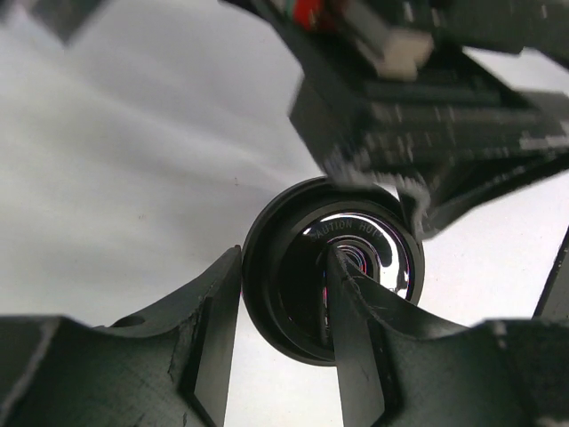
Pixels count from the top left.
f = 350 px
Quick one: depth of the spot at pixel (545, 314)?
11.9 inches
How much distance separates the camera from the spot at pixel (448, 293)?
11.0 inches
Estimate how far from the lens the spot at pixel (168, 124) is.
8.6 inches
Let me know the depth of the spot at pixel (326, 402).
10.4 inches
For this image, is the camera closer to the spot at pixel (480, 310) or not, when compared with the spot at pixel (356, 227)? Reply YES or NO.
NO
